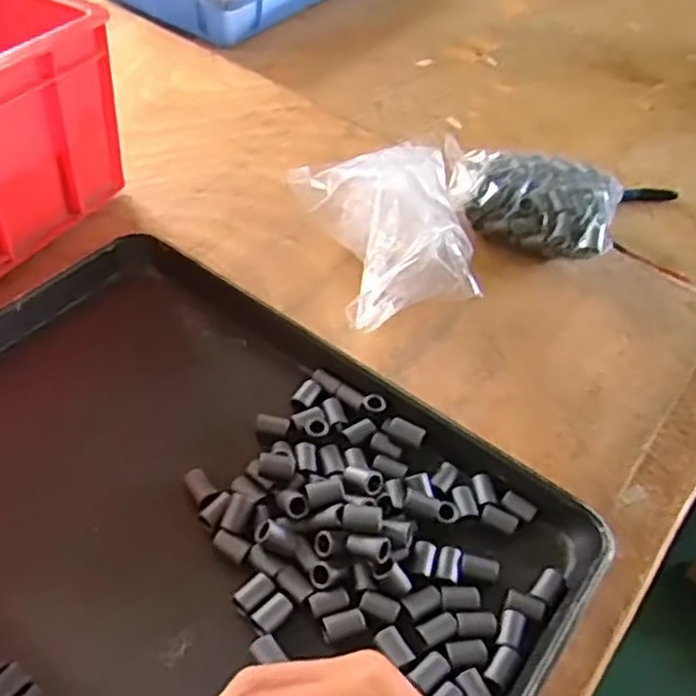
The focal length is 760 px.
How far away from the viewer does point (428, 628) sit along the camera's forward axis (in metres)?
0.39

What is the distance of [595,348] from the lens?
1.857 feet

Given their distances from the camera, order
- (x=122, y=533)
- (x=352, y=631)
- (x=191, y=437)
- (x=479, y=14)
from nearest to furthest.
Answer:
(x=352, y=631) < (x=122, y=533) < (x=191, y=437) < (x=479, y=14)

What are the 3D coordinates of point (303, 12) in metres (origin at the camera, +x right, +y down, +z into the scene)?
(-0.054, -0.404, 0.914)

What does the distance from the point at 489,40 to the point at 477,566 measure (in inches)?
27.90

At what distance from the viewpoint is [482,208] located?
604mm

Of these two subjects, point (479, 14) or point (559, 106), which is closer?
point (559, 106)

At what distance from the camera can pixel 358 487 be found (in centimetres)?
43.1

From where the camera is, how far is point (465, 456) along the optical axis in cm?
46.8

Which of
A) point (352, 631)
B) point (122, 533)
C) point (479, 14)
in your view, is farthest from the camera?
point (479, 14)

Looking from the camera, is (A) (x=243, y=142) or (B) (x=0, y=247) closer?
(B) (x=0, y=247)

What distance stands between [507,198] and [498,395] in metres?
0.18

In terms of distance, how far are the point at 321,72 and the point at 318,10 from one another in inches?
5.55

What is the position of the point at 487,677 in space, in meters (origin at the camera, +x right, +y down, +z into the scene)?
(0.070, 0.164, 0.380)

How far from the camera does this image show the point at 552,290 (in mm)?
602

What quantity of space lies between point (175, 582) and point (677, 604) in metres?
1.02

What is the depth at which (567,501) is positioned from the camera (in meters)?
0.44

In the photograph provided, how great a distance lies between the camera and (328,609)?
1.285 ft

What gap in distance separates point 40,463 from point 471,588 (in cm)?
25.7

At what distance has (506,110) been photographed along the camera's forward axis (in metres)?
0.81

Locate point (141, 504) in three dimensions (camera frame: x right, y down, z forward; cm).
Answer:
(-11.9, 9.0, 44.1)

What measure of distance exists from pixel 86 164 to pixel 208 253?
11.0 cm
